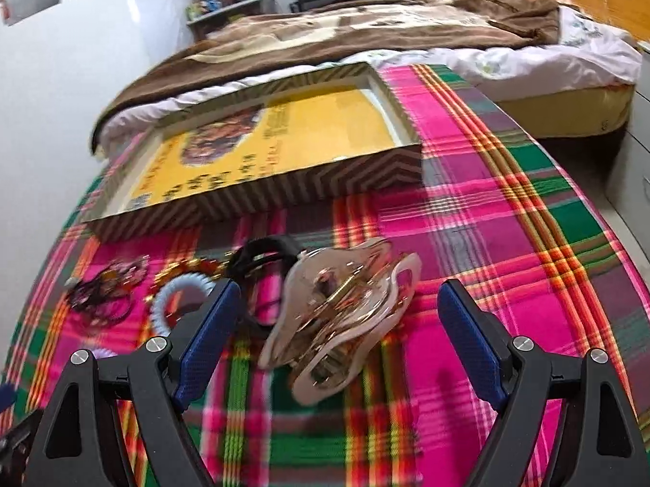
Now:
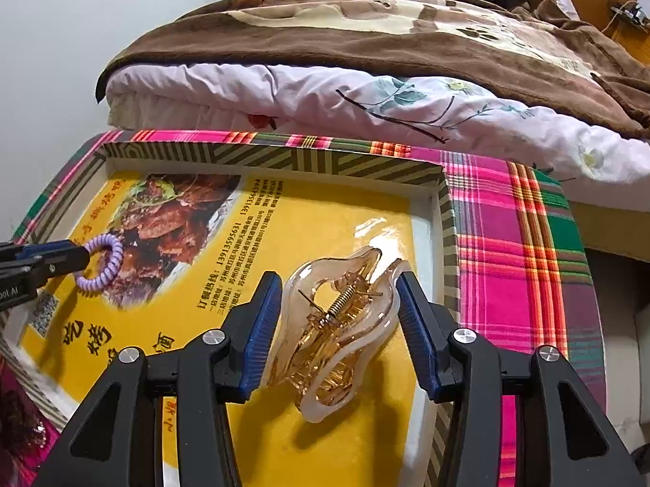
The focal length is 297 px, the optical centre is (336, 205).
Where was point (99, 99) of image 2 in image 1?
[93, 151]
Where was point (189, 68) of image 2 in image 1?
[177, 98]
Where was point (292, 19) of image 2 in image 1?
[241, 51]
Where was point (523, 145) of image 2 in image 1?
hidden
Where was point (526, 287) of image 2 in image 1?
[431, 94]
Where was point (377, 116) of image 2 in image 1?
hidden
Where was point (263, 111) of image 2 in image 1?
hidden
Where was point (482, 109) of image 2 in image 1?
[396, 61]
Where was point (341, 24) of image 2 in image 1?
[280, 45]
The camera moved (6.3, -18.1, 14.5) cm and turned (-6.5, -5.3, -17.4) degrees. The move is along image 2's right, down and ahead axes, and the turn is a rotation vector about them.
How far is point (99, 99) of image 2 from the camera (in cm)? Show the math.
Same point in image 1: (93, 151)
Lens distortion: too large to triangulate
Depth by eye ≈ 66.2 cm
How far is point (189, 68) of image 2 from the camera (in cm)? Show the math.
Same point in image 1: (177, 98)
Lens distortion: too large to triangulate
Depth by eye ≈ 53.5 cm
